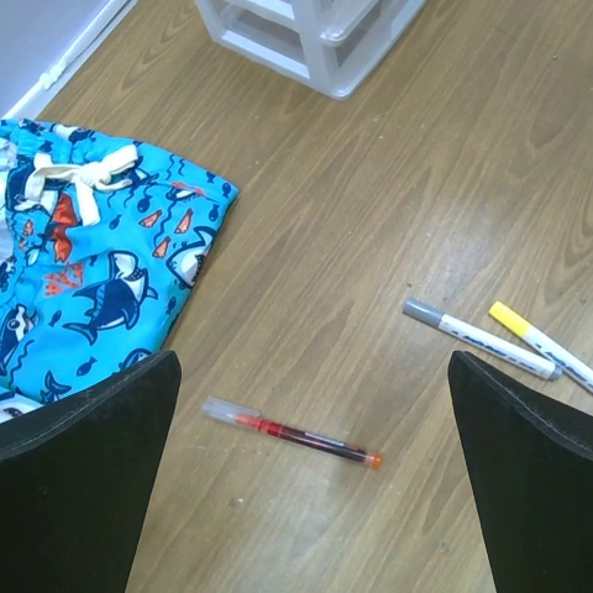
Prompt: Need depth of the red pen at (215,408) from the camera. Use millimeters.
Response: 373 millimetres

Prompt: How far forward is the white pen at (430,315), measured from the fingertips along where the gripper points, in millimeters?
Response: 147 millimetres

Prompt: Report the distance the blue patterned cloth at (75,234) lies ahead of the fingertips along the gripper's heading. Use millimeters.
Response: 210 millimetres

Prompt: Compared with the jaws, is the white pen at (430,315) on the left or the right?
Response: right

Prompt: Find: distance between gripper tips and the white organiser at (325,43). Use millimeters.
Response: 325 millimetres

